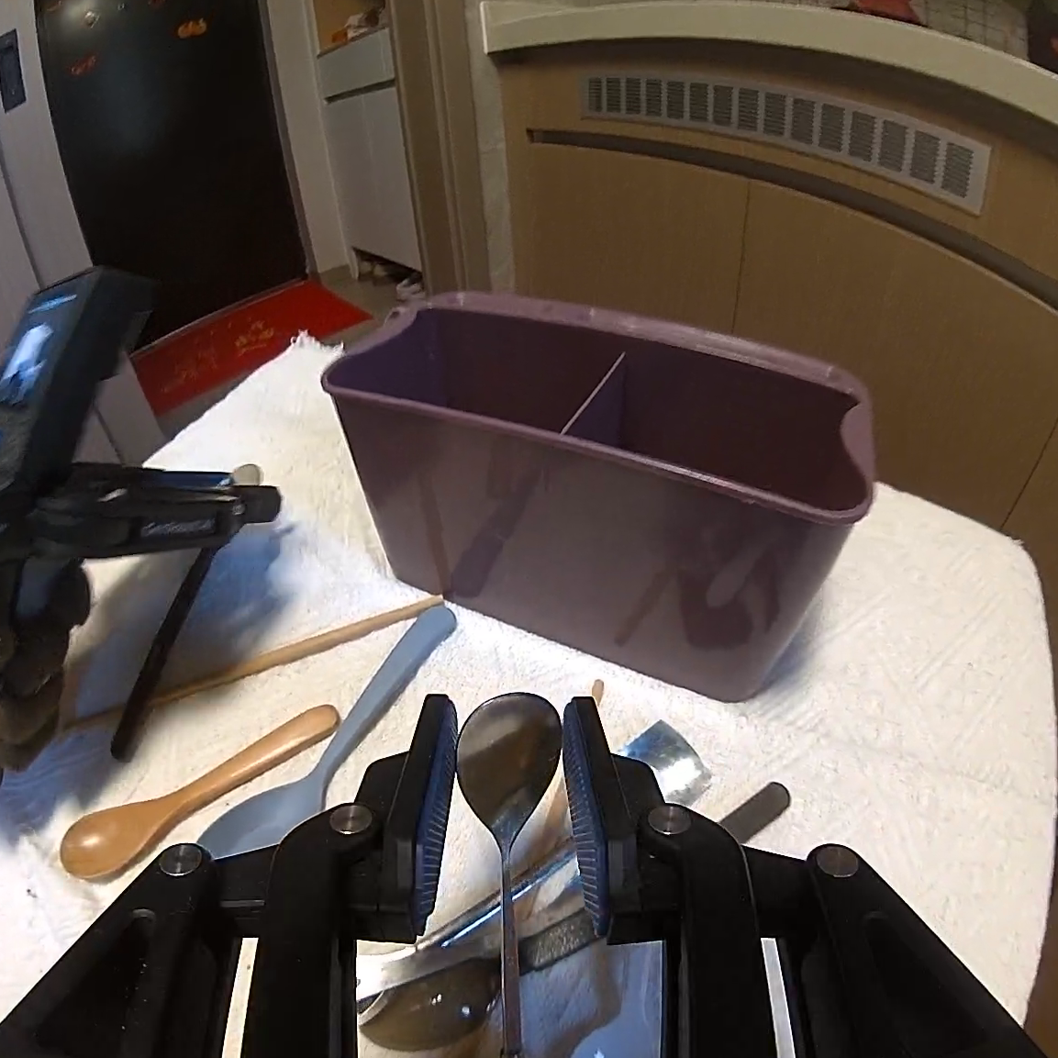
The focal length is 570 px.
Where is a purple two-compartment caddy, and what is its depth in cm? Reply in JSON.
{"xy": [596, 538], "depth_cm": 17.4}
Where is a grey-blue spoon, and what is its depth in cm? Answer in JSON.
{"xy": [358, 721], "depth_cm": 20.8}
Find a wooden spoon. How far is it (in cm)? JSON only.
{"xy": [197, 796], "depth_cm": 18.6}
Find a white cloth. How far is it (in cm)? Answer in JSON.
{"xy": [918, 721], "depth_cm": 18.5}
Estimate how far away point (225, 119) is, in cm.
143.1
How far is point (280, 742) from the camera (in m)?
0.203
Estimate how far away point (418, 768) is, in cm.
9.2
